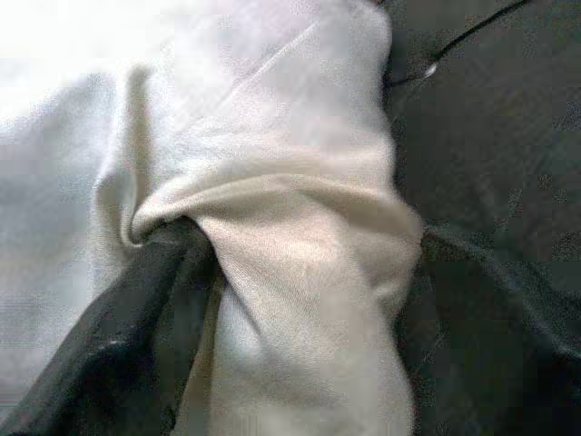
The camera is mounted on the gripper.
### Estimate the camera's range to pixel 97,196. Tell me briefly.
Somewhere near 9.0 cm.

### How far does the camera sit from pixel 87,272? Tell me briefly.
Roughly 9.3 cm from the viewpoint.

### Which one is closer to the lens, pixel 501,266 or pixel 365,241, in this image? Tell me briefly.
Pretty sure it's pixel 501,266.

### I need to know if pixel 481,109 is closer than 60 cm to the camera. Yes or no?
yes

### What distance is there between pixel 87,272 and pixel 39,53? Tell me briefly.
It's about 6.5 cm.

